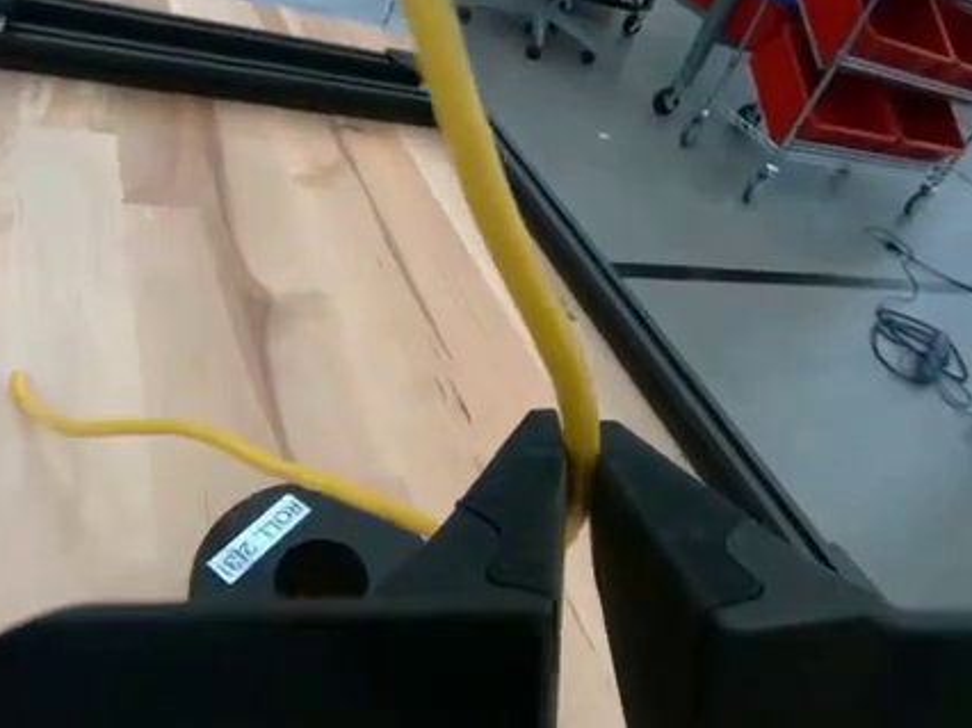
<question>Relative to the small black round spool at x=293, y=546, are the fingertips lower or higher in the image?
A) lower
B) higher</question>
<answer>B</answer>
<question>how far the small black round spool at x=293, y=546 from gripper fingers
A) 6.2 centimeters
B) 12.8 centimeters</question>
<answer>B</answer>
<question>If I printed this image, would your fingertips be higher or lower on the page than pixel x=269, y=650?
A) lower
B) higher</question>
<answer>B</answer>
